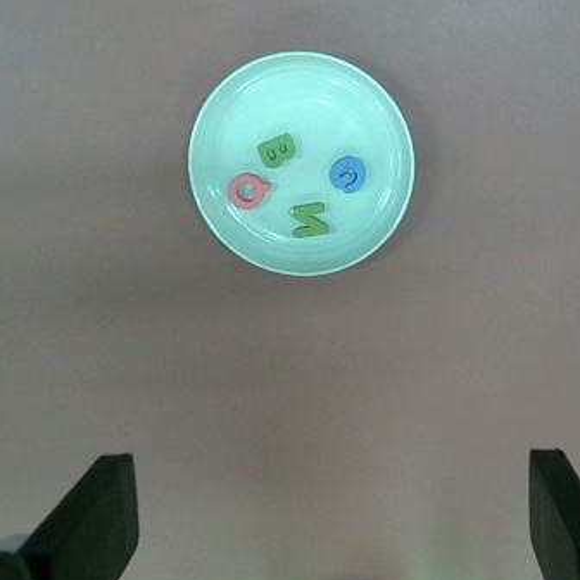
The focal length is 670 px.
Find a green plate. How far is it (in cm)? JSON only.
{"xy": [301, 156], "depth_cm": 60.6}
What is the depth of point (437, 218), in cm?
61.8
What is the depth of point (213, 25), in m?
0.583
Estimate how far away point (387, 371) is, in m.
0.654
